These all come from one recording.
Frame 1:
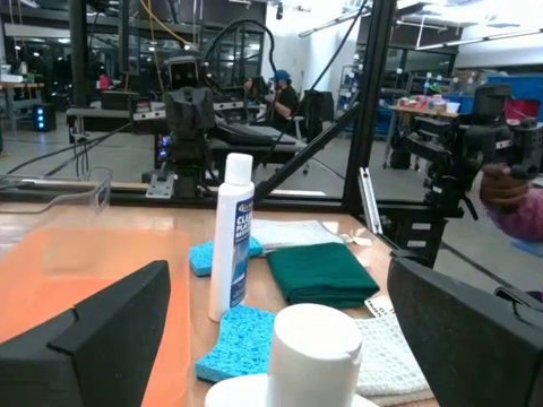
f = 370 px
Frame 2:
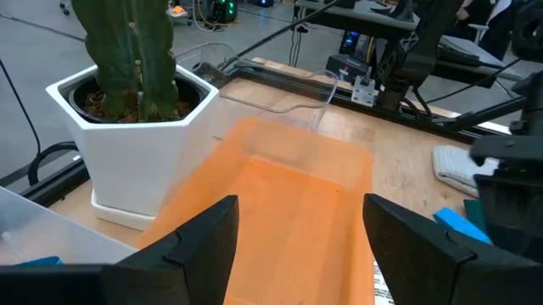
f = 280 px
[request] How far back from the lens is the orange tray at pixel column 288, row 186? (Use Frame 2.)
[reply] 39 cm
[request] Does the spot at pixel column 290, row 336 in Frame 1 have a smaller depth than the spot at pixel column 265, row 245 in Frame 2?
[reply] yes
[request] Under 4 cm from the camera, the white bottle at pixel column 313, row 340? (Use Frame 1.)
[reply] no
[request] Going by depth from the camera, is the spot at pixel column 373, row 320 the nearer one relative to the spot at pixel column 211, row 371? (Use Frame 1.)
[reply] no
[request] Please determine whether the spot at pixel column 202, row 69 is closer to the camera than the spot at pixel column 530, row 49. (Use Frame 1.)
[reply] yes
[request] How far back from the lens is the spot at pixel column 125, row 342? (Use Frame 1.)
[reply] 7 cm
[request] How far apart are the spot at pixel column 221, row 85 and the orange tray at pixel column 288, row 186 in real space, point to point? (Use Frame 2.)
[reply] 32 cm
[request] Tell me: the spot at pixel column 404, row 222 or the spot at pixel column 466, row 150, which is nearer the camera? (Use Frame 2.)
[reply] the spot at pixel column 404, row 222
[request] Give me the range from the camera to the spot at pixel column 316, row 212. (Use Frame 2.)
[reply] 35 cm
